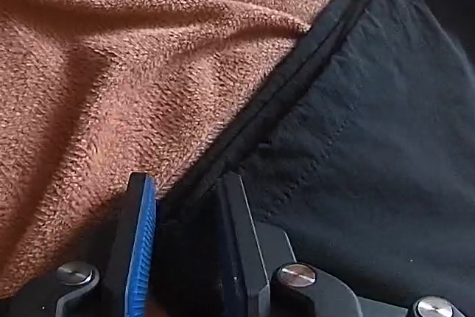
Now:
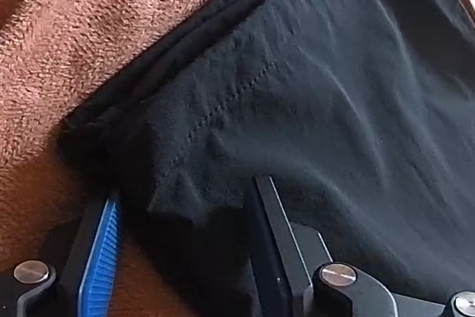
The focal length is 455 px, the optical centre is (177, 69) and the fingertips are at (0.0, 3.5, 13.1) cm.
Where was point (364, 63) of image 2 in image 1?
[433, 108]
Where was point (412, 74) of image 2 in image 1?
out of view
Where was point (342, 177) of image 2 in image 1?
[417, 236]
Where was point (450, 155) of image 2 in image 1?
out of view
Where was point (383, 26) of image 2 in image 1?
[451, 59]
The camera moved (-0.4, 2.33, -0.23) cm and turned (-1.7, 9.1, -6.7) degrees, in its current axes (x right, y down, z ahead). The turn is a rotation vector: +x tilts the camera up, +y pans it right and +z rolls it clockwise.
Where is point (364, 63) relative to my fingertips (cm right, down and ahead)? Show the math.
Match in image 1: (433, 108)
Lens distortion: too large to triangulate
Estimated depth ~ 17.4 cm
Right of the camera ~ 7.6 cm
Down from the camera ~ -0.2 cm
Offset = (right, down, depth) - fingertips = (7.6, -0.2, 17.4) - (0.0, 3.5, 13.1) = (7.6, -3.7, 4.3) cm
Between the fingers? no
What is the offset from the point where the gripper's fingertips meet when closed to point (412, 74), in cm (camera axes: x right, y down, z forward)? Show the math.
Match in image 1: out of view, so can't triangulate
Estimated depth ~ 19.2 cm
Right of the camera ~ 11.0 cm
Down from the camera ~ 0.2 cm
Offset = (right, down, depth) - fingertips = (11.0, 0.2, 19.2) - (0.0, 3.5, 13.1) = (11.0, -3.3, 6.1) cm
Between the fingers? no
